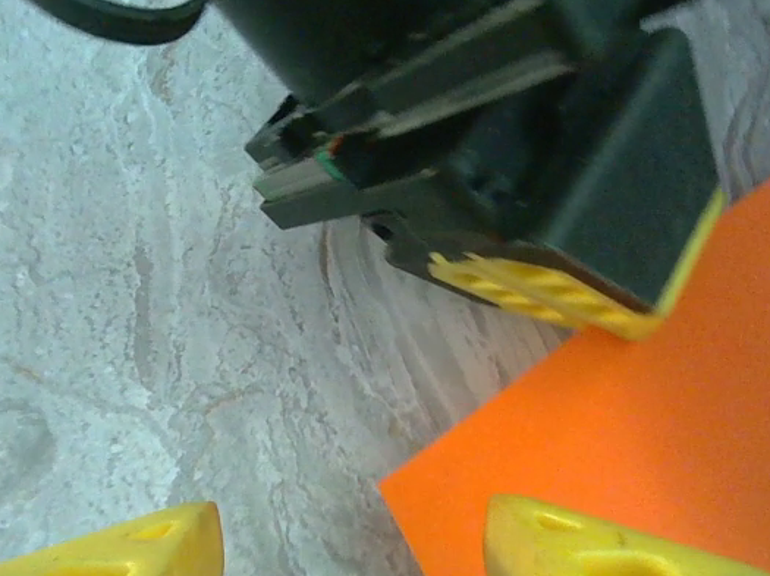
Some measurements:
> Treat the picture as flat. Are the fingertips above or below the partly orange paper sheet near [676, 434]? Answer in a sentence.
The fingertips appear below the partly orange paper sheet near [676, 434] in the picture.
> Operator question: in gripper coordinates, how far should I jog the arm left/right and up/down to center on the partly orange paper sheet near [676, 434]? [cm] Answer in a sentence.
Aligning the claw with the partly orange paper sheet near [676, 434] in the end effector's frame takes 8.7 centimetres right and 2.3 centimetres down.
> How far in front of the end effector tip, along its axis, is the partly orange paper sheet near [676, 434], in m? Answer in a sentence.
For the fingertips to be even with the partly orange paper sheet near [676, 434], the arm must advance 0.053 metres.
